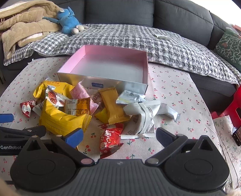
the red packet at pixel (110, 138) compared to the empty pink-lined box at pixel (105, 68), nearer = red packet
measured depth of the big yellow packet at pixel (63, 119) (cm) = 17
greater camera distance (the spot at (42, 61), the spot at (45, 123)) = spot at (42, 61)
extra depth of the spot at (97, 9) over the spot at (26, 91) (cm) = 36
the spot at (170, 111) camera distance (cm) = 24
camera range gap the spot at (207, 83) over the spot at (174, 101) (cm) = 14
